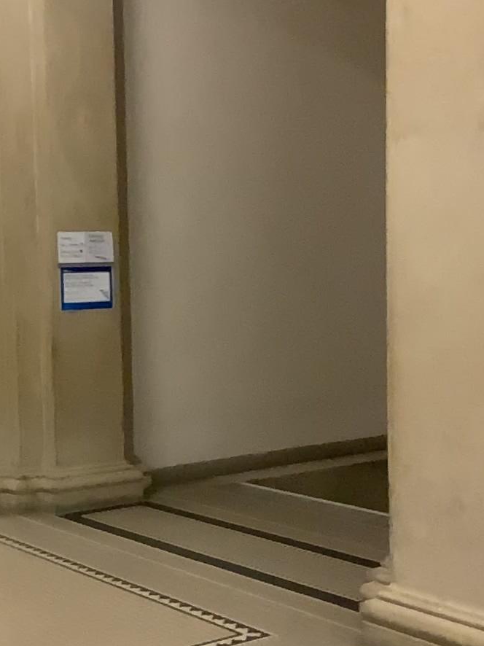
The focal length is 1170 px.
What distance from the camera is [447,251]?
4423 millimetres

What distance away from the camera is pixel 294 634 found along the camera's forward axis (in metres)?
4.79

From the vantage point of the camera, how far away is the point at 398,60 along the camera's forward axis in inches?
180

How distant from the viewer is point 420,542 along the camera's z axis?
4607 millimetres

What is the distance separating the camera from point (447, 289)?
4.43 m
